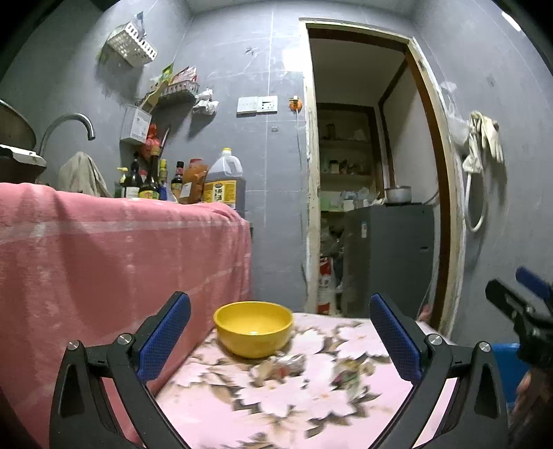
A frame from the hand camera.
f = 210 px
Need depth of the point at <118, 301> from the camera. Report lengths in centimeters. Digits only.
14.8
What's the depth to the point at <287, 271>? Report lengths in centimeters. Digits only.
77.9
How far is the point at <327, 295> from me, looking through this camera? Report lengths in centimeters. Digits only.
164.1
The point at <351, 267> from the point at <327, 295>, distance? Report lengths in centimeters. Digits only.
37.7
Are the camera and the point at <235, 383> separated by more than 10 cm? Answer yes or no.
yes
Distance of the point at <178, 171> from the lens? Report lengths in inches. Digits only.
29.5
